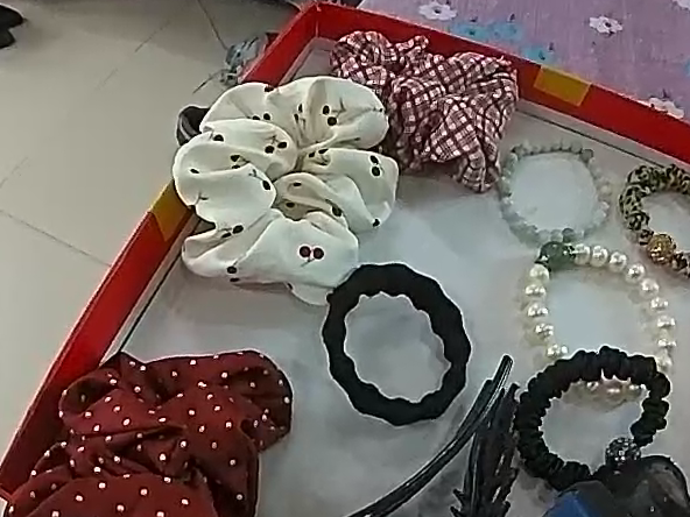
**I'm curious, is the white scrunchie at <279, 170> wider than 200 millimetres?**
No.

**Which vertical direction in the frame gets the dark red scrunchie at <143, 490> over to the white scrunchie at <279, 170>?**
up

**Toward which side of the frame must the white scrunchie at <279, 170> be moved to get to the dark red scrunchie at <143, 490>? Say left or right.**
left

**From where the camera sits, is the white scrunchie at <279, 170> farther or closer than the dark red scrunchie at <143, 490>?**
farther

